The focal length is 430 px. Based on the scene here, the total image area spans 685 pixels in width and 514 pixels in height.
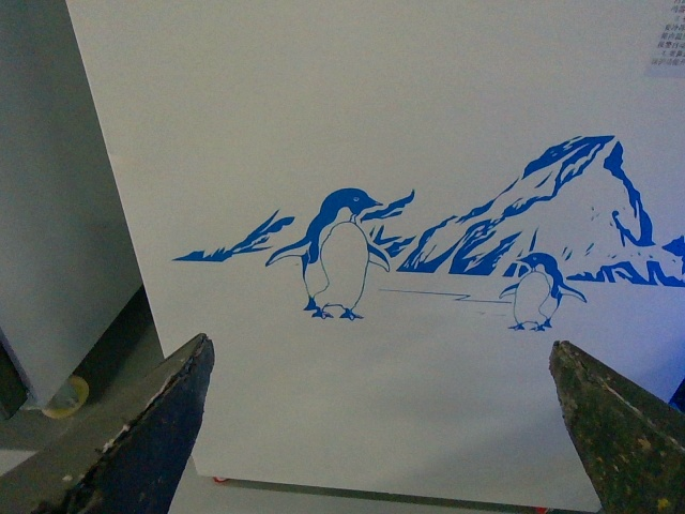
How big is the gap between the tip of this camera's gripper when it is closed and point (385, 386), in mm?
359

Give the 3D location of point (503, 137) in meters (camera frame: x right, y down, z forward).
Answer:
(0.116, -0.090, 0.304)

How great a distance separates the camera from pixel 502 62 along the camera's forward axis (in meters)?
0.28

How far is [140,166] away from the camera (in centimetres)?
33.9

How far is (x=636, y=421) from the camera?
7.5 centimetres

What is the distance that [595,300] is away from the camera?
369 mm

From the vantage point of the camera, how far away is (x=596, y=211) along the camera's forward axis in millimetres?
327

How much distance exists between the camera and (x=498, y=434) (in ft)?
1.53

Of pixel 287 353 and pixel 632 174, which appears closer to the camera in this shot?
pixel 632 174

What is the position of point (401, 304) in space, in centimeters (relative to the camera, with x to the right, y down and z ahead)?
(5.4, 3.8, 38.7)

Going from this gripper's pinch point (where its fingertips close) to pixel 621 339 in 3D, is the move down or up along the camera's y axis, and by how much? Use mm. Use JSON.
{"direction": "down", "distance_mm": 49}

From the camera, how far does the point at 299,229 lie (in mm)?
356

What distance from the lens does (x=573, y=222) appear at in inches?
13.11

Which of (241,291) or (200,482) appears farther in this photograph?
(200,482)

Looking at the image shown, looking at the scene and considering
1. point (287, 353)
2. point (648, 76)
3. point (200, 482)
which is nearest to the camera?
point (648, 76)

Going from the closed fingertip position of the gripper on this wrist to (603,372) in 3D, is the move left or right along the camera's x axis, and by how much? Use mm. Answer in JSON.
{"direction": "right", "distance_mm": 44}

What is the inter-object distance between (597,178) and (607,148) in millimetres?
22

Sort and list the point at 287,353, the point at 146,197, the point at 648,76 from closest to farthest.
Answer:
the point at 648,76, the point at 146,197, the point at 287,353

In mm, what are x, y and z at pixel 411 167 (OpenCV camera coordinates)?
(52, -71, 320)

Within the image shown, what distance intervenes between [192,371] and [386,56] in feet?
0.85

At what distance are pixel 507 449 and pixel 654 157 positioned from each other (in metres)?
0.34

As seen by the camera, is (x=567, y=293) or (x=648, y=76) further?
(x=567, y=293)

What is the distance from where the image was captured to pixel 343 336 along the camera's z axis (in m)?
0.41

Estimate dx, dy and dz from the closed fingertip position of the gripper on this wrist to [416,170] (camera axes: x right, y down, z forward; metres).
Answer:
(0.047, -0.091, 0.219)

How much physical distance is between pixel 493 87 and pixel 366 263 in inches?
6.53

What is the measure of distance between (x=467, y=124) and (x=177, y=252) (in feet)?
0.86

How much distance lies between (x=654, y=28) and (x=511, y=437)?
395 mm
